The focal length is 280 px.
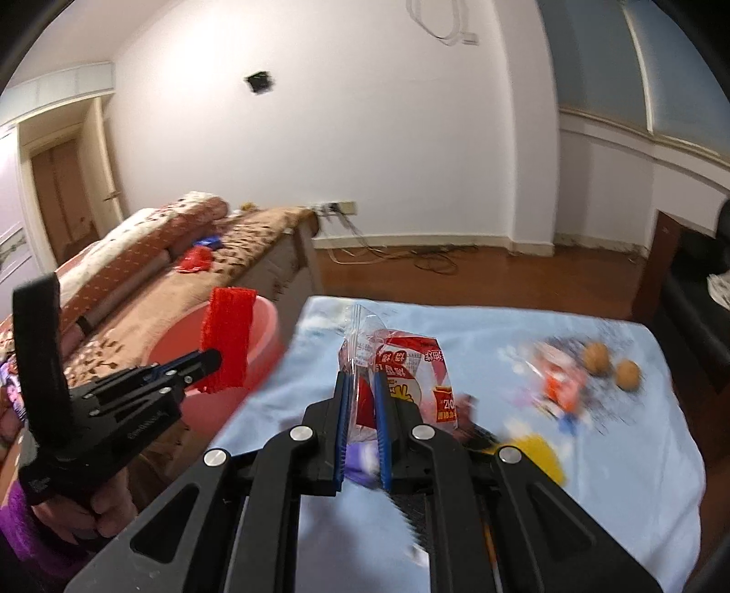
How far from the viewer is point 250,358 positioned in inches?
11.59

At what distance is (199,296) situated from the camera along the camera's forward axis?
531 millimetres

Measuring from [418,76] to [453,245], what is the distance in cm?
107.5

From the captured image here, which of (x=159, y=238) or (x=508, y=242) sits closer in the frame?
(x=159, y=238)

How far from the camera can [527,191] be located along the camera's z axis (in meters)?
1.277

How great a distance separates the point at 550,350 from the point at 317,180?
1723mm

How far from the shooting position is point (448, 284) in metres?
1.354

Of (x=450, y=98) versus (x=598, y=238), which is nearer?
(x=450, y=98)

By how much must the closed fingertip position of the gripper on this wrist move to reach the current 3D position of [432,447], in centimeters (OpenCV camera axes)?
(1.9, 0.3, -5.7)

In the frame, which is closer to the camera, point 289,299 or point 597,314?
point 289,299

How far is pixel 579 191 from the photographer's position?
1318 mm

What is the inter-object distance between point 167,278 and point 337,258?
1.241 m

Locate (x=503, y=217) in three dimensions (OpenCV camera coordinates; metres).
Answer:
(0.869, -0.572, 1.516)

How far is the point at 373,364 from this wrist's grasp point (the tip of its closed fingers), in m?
0.012

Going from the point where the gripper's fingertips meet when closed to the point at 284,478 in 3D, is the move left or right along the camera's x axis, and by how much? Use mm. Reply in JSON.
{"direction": "left", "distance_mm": 21}

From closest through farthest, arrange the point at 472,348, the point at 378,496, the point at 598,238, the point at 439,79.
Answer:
1. the point at 378,496
2. the point at 472,348
3. the point at 439,79
4. the point at 598,238

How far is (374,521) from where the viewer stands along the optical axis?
0.174 metres

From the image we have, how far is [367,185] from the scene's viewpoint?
1.603 meters

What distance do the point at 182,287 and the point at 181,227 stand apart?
0.856 ft

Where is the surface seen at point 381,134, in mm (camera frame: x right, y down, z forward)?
(108, -1014, 1396)

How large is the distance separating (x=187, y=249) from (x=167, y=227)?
121mm

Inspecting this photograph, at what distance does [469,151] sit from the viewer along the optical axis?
4.400ft

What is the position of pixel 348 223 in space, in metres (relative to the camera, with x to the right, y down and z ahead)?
(-0.091, -0.562, 1.765)

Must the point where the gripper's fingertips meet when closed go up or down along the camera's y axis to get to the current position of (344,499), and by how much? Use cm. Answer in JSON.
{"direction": "down", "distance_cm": 11.9}

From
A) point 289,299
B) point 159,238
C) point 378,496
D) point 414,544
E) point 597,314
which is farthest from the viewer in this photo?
point 597,314

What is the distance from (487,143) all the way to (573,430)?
160.1 centimetres

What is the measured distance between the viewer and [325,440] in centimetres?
8.1
